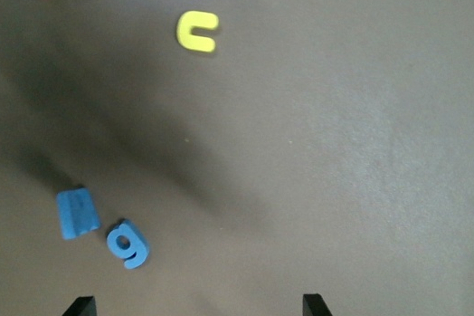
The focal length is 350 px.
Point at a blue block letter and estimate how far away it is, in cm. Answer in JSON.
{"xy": [77, 211], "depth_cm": 23.3}
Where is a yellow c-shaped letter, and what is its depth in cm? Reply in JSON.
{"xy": [184, 31], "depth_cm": 22.2}
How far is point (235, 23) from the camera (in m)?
0.226
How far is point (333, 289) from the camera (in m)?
0.259
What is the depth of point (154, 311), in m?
0.270
